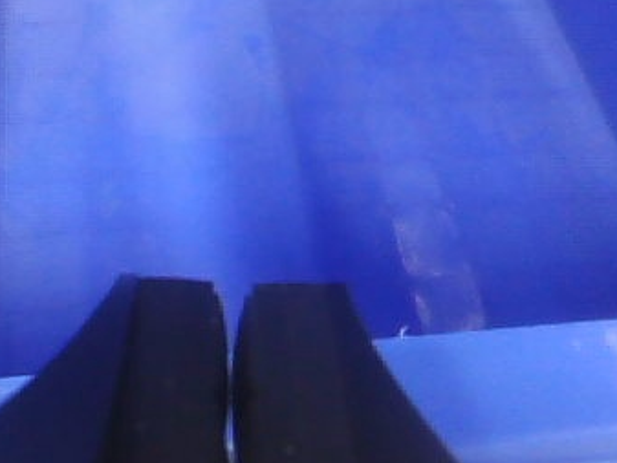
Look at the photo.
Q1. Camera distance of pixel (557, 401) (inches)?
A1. 7.0 in or so.

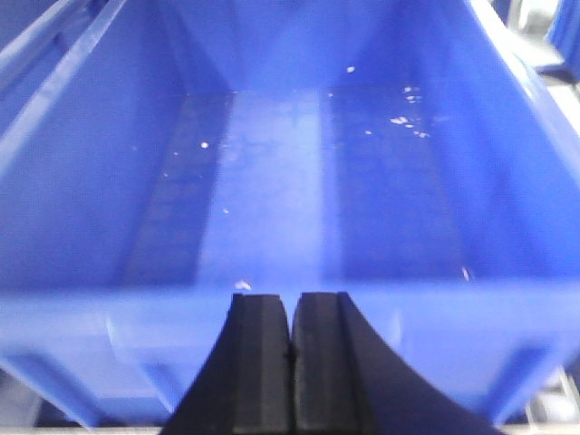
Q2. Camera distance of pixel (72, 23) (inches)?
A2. 18.1 in or so.

